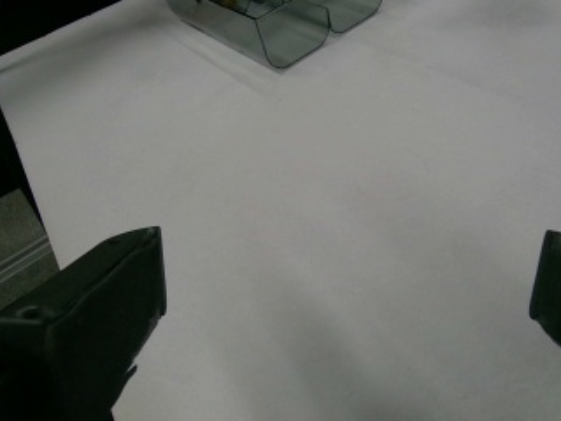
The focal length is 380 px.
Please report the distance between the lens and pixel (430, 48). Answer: 26.3 cm from the camera.
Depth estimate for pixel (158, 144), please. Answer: I'd say 27.5 cm.
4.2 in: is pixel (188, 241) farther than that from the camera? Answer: yes
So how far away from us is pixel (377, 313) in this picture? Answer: Approximately 15.7 cm.
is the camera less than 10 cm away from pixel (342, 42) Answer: no
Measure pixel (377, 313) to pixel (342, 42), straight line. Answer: ~22.4 cm
